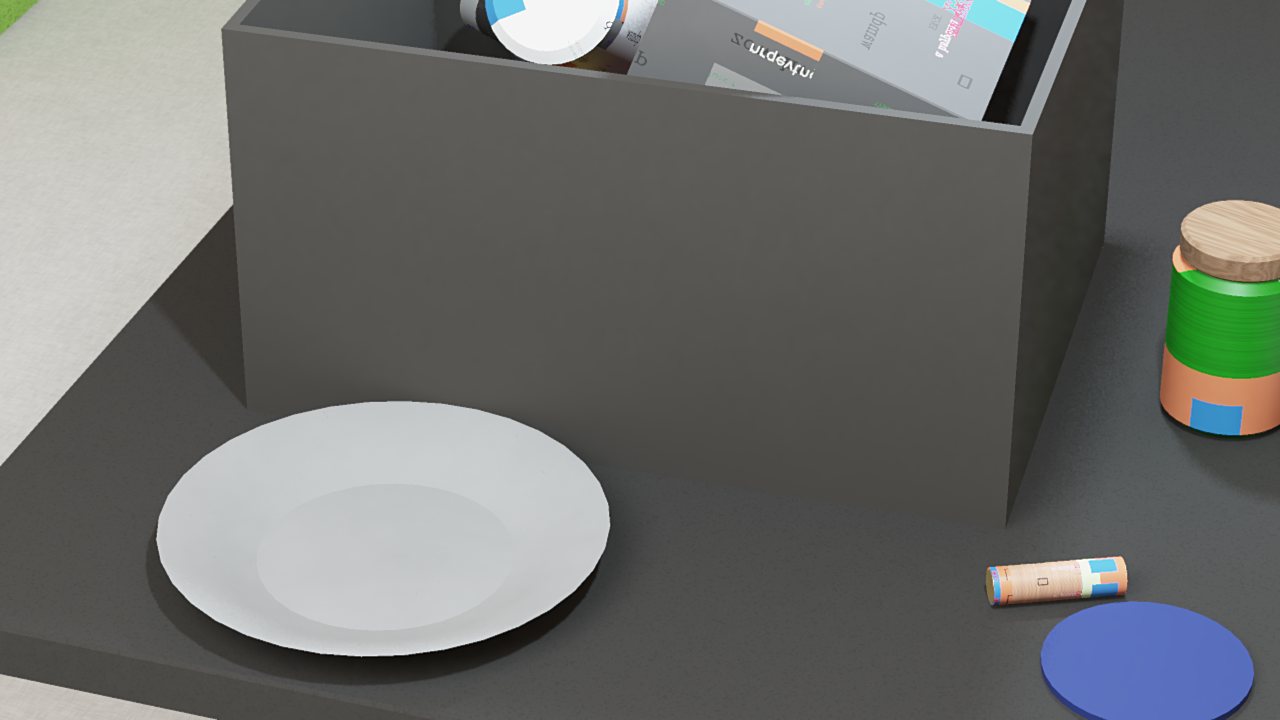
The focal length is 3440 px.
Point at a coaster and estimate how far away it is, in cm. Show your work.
Location: (1146, 664)
Edges: (1041, 661), (1251, 661)
Size in pixels = 1251 - 1041 = 210 px
Actual size ≈ 9.8 cm
Depth = focal length × actual size / size in pixels = 3440 × 9.8 / 210 = 160.5 cm
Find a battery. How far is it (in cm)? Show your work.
Location: (1056, 581)
Edges: (986, 586), (1126, 575)
Size in pixels = √((1126 - 986)² + (586 - 575)²) = 140 px
Actual size ≈ 6.8 cm
Depth = focal length × actual size / size in pixels = 3440 × 6.8 / 140 = 167.1 cm
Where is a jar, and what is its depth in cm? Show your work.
Location: (1225, 321)
Edges: (1219, 202), (1219, 437)
Size in pixels = 437 - 202 = 235 px
Actual size ≈ 12.0 cm
Depth = focal length × actual size / size in pixels = 3440 × 12.0 / 235 = 175.7 cm
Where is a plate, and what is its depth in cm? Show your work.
Location: (383, 528)
Edges: (157, 536), (609, 521)
Size in pixels = √((609 - 157)² + (536 - 521)²) = 452 px
Actual size ≈ 21.8 cm
Depth = focal length × actual size / size in pixels = 3440 × 21.8 / 452 = 165.9 cm
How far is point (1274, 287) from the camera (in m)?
1.722
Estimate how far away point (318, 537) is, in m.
1.685
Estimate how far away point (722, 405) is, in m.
1.708
